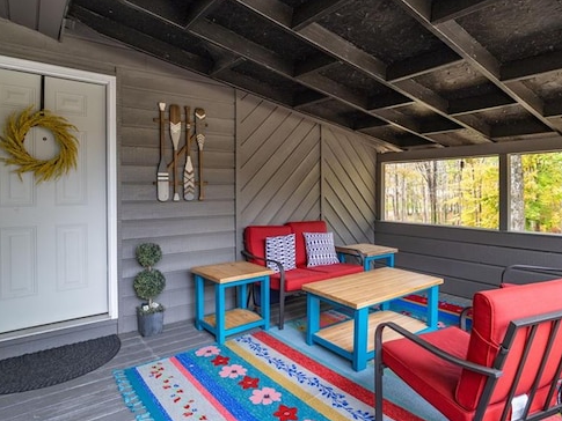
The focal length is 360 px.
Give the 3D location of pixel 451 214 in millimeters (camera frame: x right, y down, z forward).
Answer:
(2833, 64, 5768)

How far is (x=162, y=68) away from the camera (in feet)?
11.5

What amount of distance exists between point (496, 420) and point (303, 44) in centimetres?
271

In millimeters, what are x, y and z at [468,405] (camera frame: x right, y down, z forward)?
(802, 830, 1509)

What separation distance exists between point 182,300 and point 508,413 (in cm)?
293

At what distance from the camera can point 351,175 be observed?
204 inches

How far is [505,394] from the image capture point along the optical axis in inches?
59.7

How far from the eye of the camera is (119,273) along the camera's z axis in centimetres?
337

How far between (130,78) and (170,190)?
3.61 feet

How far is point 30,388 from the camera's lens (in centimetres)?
253

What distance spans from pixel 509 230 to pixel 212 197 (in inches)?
135

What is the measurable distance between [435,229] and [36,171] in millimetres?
4434

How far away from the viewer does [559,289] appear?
1.51 m

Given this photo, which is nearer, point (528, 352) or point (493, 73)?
point (528, 352)

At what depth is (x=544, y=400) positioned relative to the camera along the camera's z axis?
1.67 metres

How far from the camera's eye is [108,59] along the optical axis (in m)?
3.23

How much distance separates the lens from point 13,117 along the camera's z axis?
2.91 m

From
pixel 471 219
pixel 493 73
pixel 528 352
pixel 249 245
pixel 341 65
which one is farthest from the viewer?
pixel 471 219

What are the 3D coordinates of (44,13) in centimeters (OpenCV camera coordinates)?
(-170, -143, 263)

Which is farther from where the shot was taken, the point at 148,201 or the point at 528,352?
the point at 148,201

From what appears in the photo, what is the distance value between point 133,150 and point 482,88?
3.26 metres

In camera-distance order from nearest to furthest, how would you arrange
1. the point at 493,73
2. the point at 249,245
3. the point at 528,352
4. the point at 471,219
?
the point at 528,352 < the point at 493,73 < the point at 249,245 < the point at 471,219

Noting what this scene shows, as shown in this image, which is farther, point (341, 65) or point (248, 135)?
point (248, 135)
